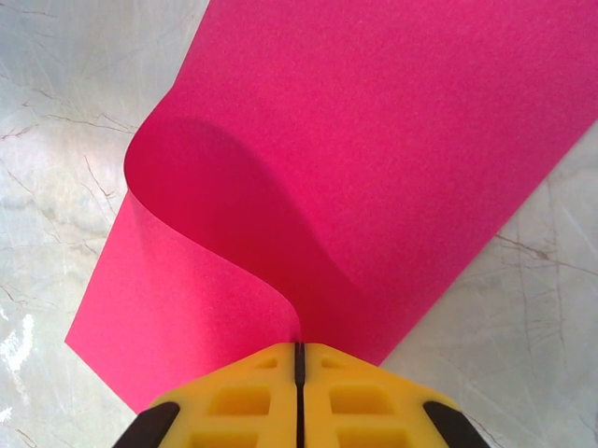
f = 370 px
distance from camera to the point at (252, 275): 10.9 cm.
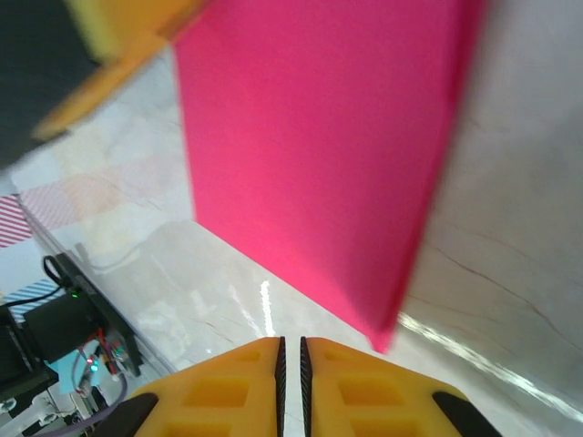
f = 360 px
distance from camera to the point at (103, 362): 41.5 cm.
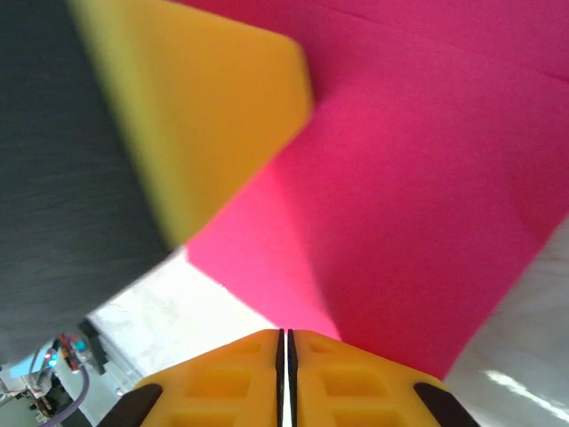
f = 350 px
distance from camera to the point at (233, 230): 11.3 cm.
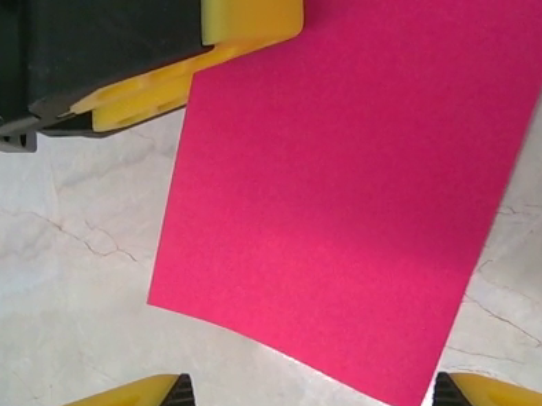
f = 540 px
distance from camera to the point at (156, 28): 11.0 cm.
